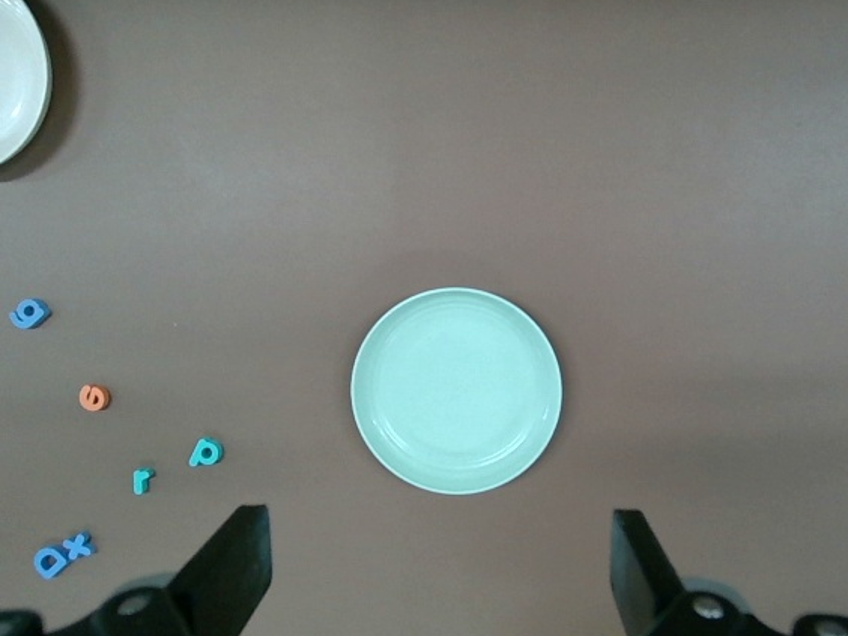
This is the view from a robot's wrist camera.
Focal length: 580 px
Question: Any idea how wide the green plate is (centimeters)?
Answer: Somewhere near 19.8cm.

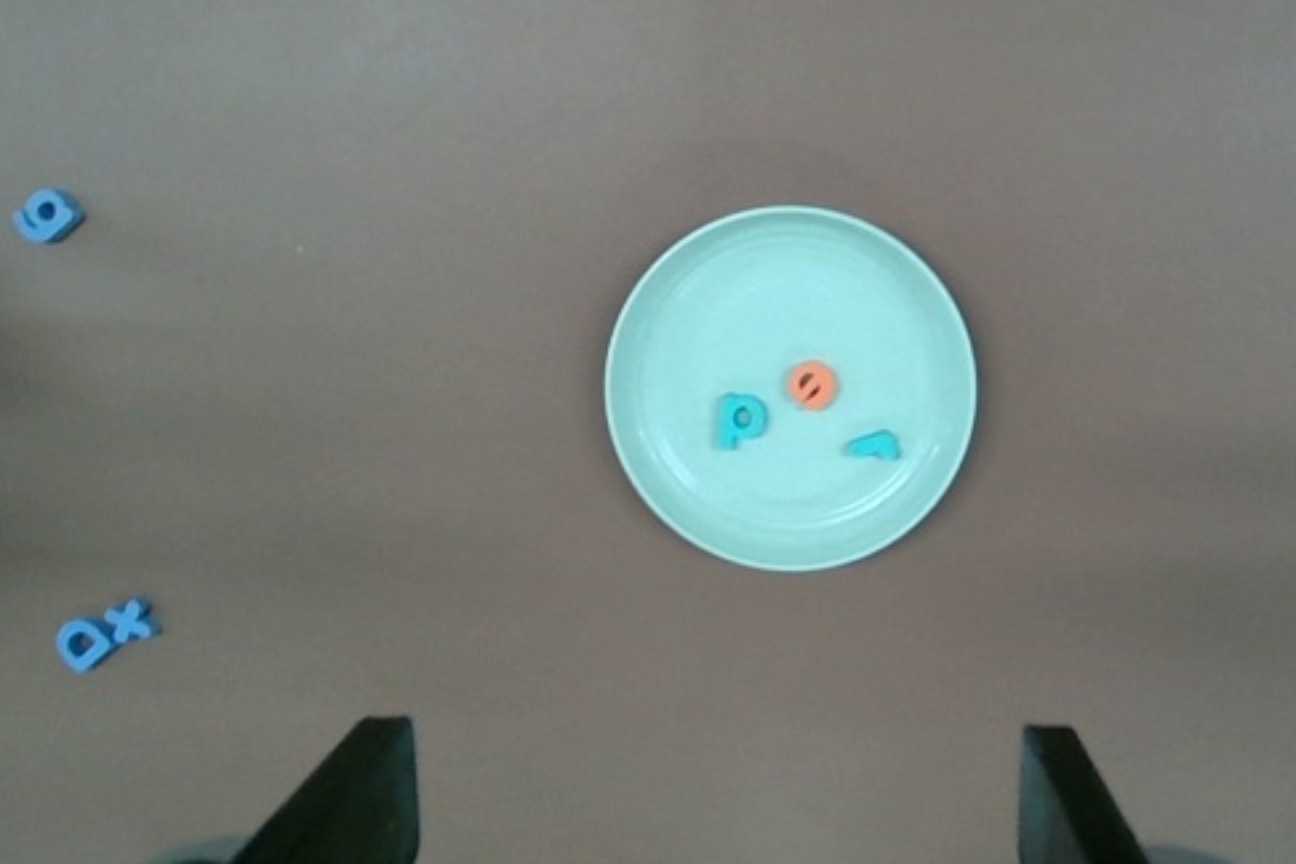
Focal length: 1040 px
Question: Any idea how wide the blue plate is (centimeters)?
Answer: Somewhere near 19.8cm.

